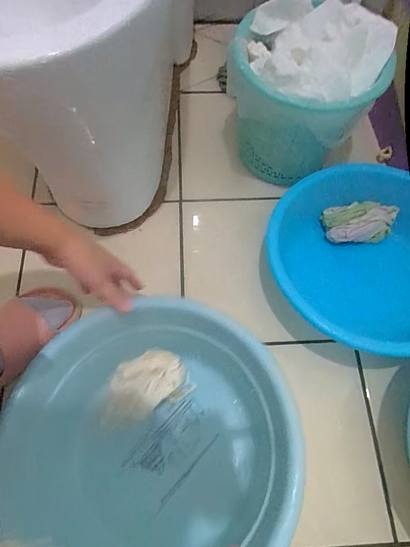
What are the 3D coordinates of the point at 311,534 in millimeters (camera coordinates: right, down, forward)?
(190, 469, 626)

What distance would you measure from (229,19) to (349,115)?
1.922 ft

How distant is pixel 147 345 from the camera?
564mm

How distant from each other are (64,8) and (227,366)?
91.9 cm

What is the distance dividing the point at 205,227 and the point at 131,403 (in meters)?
0.41

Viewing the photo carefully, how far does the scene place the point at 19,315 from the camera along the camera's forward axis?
0.62 meters

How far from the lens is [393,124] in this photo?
2.369 ft

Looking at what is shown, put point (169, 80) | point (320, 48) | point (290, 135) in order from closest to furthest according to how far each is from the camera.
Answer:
point (320, 48) → point (290, 135) → point (169, 80)

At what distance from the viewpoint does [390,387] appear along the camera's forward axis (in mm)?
673

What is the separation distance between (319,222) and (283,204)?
10.4 cm

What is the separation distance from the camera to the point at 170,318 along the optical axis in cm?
52.7

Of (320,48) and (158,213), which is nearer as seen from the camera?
(320,48)

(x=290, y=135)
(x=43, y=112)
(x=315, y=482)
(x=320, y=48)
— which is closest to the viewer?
(x=43, y=112)

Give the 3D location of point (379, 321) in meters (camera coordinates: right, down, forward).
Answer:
(0.343, 0.094, 0.690)

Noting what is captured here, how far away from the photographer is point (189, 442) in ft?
1.77

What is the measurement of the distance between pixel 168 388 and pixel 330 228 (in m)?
0.43

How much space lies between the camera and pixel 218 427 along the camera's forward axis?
1.782 ft

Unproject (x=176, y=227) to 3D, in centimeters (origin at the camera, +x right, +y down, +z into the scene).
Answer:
(-6.2, -10.0, 77.3)

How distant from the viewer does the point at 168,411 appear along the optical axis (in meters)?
0.56

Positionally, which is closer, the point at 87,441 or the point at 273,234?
the point at 87,441

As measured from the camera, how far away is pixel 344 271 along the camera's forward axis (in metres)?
0.69

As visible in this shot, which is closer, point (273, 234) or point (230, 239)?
point (273, 234)

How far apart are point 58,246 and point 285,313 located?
44.8 centimetres
